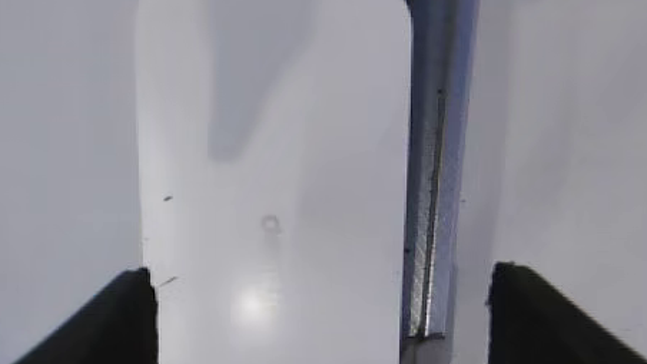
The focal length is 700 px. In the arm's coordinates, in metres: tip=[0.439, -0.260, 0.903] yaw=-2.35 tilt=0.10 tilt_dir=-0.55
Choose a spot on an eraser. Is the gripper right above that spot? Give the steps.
Eraser: at (276, 214)
Going straight down, the gripper lands at: (319, 213)
Offset right in the picture ≈ -0.010 m
Offset up in the picture ≈ 0.000 m
Picture right, in the arm's axes = (cos(yaw), sin(yaw)) = (cos(-2.35), sin(-2.35)) = (-0.703, -0.711)
Picture up, in the arm's axes = (-sin(yaw), cos(yaw)) = (0.711, -0.703)
Move = offset right × picture right + offset up × picture up = -0.010 × (-0.703, -0.711) + 0.000 × (0.711, -0.703) = (0.007, 0.007) m
Target = tip + move = (0.439, -0.260) + (0.007, 0.007) = (0.446, -0.253) m
Distance to move = √(0.007² + 0.007²) = 0.010 m
Lined up (within 0.02 m)? 0.010 < 0.02, so yes
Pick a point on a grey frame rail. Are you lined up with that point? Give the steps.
Grey frame rail: at (435, 133)
Going straight down, the gripper lands at: (319, 213)
Offset right in the picture ≈ 0.030 m
Offset up in the picture ≈ 0.010 m
Picture right, in the arm's axes = (cos(yaw), sin(yaw)) = (cos(-2.35), sin(-2.35)) = (-0.703, -0.711)
Picture up, in the arm's axes = (-sin(yaw), cos(yaw)) = (0.711, -0.703)
Move = offset right × picture right + offset up × picture up = 0.030 × (-0.703, -0.711) + 0.010 × (0.711, -0.703) = (-0.014, -0.028) m
Target = tip + move = (0.439, -0.260) + (-0.014, -0.028) = (0.425, -0.288) m
Distance to move = √((-0.014)² + (-0.028)²) = 0.031 m
Lined up (within 0.02 m)? 0.031 ≥ 0.02, so no
